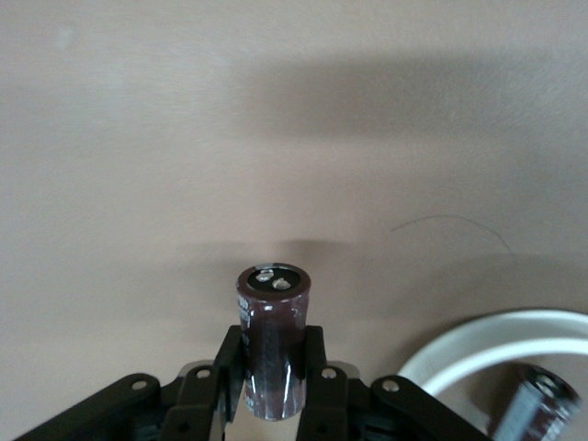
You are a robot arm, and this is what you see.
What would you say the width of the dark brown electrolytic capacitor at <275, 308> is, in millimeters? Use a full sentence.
The dark brown electrolytic capacitor at <275, 308> has a width of 24 millimeters.
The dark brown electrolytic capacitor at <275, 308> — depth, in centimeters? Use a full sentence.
The range from the camera to the dark brown electrolytic capacitor at <275, 308> is 13.1 centimeters.
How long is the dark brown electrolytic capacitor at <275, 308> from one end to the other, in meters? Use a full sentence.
The estimated length of the dark brown electrolytic capacitor at <275, 308> is 0.066 meters.
